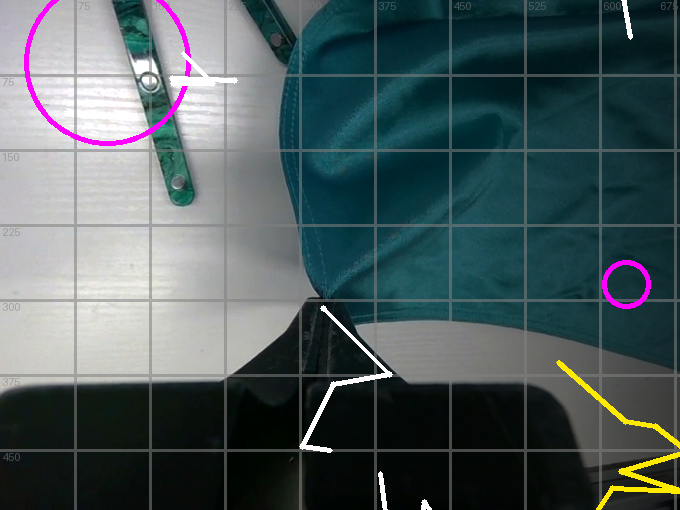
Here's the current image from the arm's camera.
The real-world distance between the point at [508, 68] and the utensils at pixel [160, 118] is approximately 17.4 cm.
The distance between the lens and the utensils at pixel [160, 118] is 19.1 cm.
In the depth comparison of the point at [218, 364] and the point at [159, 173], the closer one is the point at [159, 173].
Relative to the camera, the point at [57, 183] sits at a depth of 19.4 cm.
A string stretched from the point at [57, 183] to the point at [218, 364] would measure 12.2 cm.
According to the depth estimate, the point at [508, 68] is 21.3 cm from the camera.
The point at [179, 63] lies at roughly 19.4 cm from the camera.
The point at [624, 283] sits 29.1 cm from the camera.
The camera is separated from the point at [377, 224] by 21.9 cm.
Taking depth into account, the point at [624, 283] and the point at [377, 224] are 19.8 cm apart.
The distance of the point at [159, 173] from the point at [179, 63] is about 5.3 cm.
